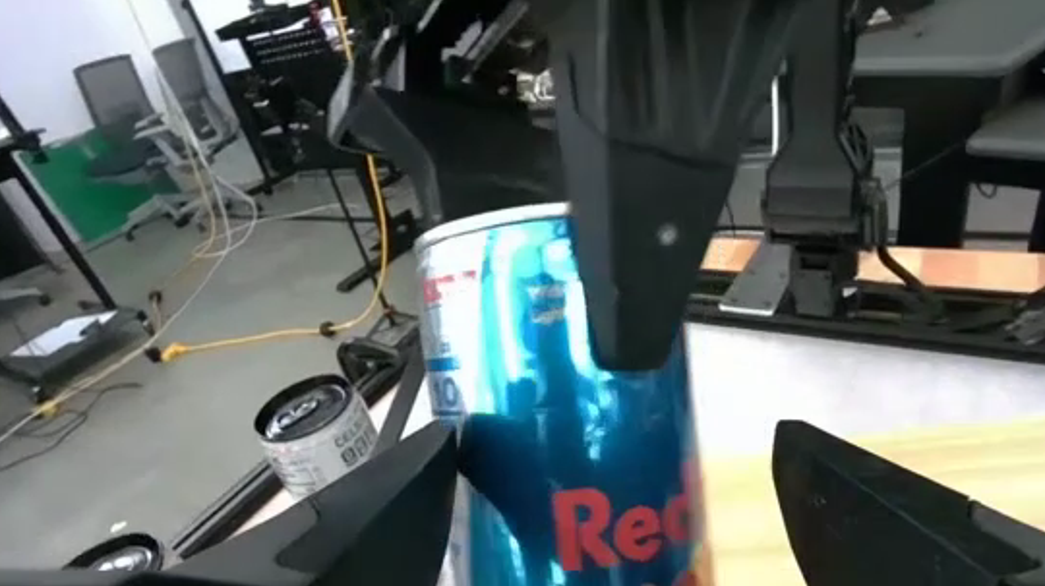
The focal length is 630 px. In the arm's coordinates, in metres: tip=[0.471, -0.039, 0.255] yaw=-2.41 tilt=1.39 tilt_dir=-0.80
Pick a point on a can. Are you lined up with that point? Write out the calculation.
Can: pixel (567, 447)
Going straight down, the gripper lands at: (611, 445)
Offset right in the image ~ -0.007 m
Offset up in the image ~ -0.002 m
Image right, in the arm's axes = (cos(yaw), sin(yaw)) = (cos(-2.41), sin(-2.41)) = (-0.744, -0.668)
Image up, in the arm's axes = (-sin(yaw), cos(yaw)) = (0.668, -0.744)
Move = offset right * image right + offset up * image up = -0.007 * (-0.744, -0.668) + (-0.002) * (0.668, -0.744) = (0.004, 0.006) m
Target = tip + move = (0.471, -0.039) + (0.004, 0.006) = (0.475, -0.033) m
Length of the move = sqrt(0.004**2 + 0.006**2) = 0.007 m
Lined up (within 0.02 m)? 0.007 < 0.02, so yes
